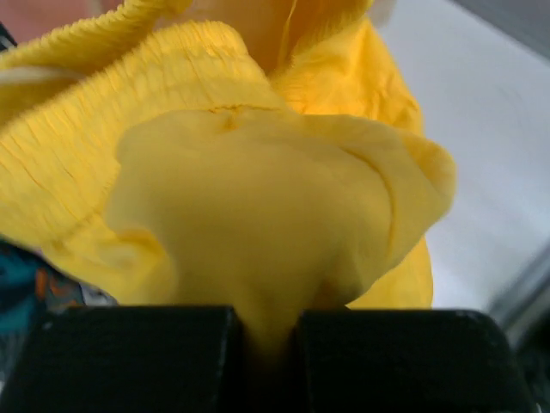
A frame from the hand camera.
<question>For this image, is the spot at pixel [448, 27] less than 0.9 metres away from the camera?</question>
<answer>Yes</answer>
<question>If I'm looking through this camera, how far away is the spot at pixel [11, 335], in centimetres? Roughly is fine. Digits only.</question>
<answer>20</answer>
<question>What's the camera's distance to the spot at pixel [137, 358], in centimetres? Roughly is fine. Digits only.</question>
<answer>3</answer>
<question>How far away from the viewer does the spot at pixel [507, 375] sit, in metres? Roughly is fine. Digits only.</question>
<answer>0.03</answer>
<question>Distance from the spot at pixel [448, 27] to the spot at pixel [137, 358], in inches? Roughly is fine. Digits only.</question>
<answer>20</answer>
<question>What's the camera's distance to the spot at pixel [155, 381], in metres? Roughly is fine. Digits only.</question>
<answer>0.03</answer>
